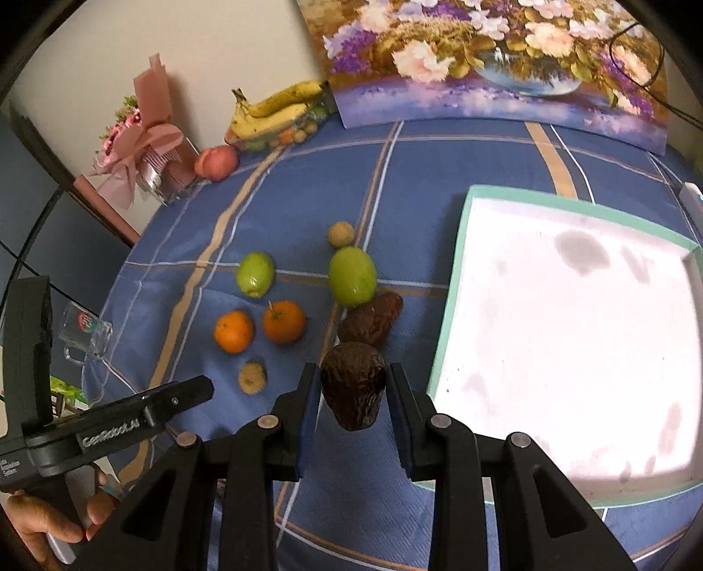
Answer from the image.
What distance is the dark brown avocado at <354, 387> from the camera at? A rough figure will do. Answer in a sentence. The camera is 4 inches from the dark brown avocado at <354, 387>.
How far does the spot at <523, 180> lie from the point of view of this shot? A rough figure will do. Answer in a sentence. That's 8 inches.
Which has the larger depth value, the spot at <266, 230> or the spot at <339, 265>? Tell me briefly. The spot at <266, 230>, I'd say.
Guess how far the spot at <405, 186> is from the lens. A rough figure will do. Answer in a sentence. The camera is 11 inches from the spot at <405, 186>.
Give the depth of the spot at <382, 292> relative to the camera. A rough figure will do. Tell me briefly. Around 9 inches.
Along the optical axis, what's the offset from the spot at <320, 375> to the spot at <157, 141>? A rough figure will do. Tell me briefly. Around 9 inches deeper.
